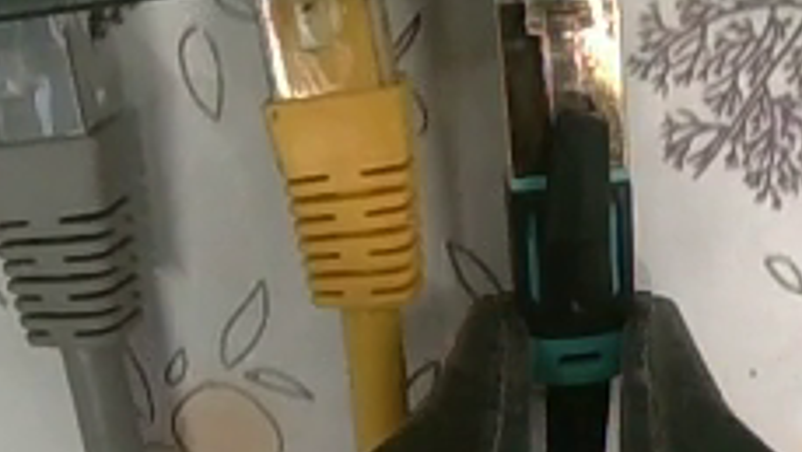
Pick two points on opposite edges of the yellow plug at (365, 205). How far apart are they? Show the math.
Actual span ≈ 1.2 cm
Opposite edges: (296, 222), (415, 193)
Apparent span = √((415 - 296)² + (222 - 193)²) = 122 px
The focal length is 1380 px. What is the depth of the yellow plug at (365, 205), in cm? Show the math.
Depth = focal length · actual span / apparent span = 1380 · 1.2 / 122 = 13.6 cm
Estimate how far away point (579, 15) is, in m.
0.130
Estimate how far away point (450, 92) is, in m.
0.146
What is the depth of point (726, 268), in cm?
15.2
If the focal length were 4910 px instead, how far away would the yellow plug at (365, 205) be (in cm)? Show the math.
Depth = focal length · actual span / apparent span = 4910 · 1.2 / 122 = 48.3 cm
